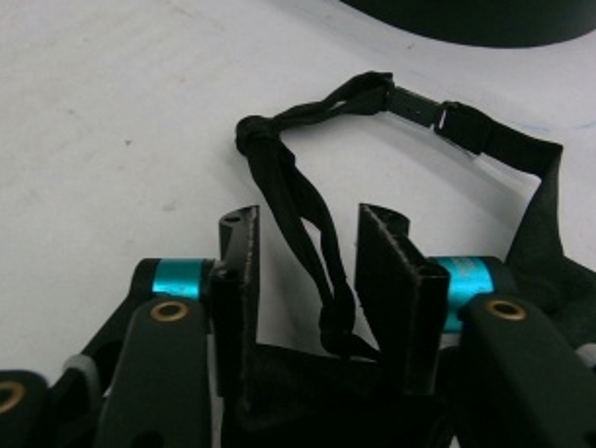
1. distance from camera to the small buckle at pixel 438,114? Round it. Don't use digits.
fourteen centimetres
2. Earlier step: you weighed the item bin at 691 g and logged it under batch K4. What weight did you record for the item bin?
691 g
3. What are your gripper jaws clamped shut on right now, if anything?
Nothing, they're open
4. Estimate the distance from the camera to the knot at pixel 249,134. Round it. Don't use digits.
thirteen centimetres
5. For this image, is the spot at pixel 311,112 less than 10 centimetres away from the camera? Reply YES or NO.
NO
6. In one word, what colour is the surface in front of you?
White
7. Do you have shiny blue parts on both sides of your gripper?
Yes
